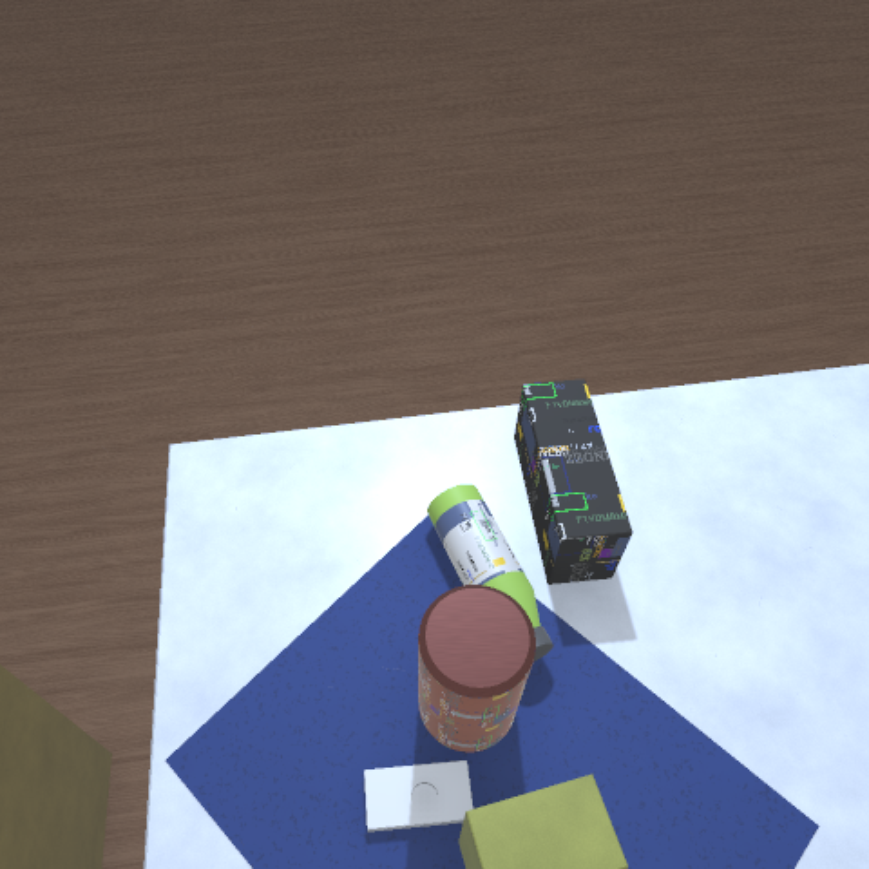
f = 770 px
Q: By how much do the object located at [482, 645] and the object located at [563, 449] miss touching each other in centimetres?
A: About 7.6 cm
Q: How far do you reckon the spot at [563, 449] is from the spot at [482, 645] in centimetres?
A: About 18.9 cm
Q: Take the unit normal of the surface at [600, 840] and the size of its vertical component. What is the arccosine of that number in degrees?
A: About 0°
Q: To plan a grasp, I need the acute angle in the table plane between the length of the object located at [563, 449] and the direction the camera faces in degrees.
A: About 8°
